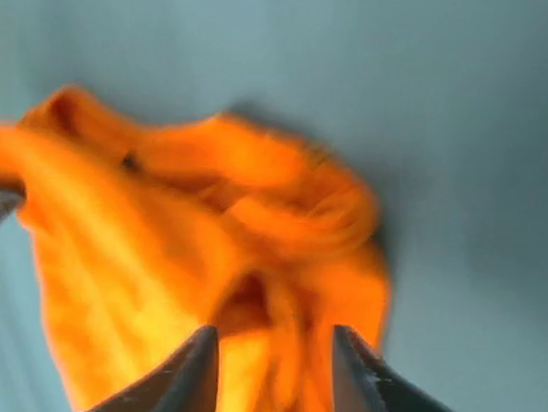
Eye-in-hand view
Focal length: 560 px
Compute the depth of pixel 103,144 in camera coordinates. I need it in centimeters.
26.1 cm
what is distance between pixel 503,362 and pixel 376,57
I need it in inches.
3.6 in
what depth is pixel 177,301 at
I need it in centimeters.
19.9 cm
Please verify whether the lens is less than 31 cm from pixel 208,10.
Yes
